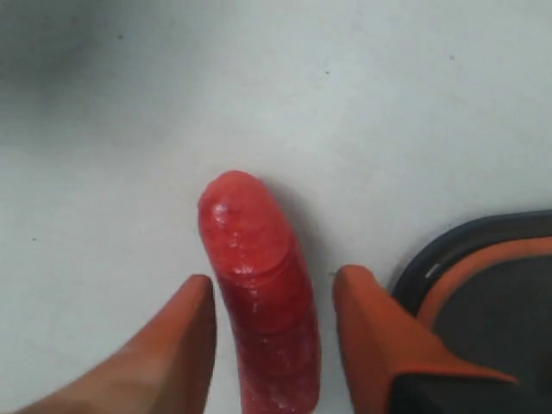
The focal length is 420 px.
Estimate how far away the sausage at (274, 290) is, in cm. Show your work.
Physical span ≈ 2.7 cm
Edge pixels: (225, 302), (311, 282)
Apparent span = √((311 − 225)² + (302 − 282)²) = 88 px
Distance from the camera = focal length × physical span / apparent span = 420 × 2.7 / 88 = 12.9 cm
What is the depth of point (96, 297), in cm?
15.0
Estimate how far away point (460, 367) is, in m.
0.071
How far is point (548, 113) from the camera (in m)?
0.151
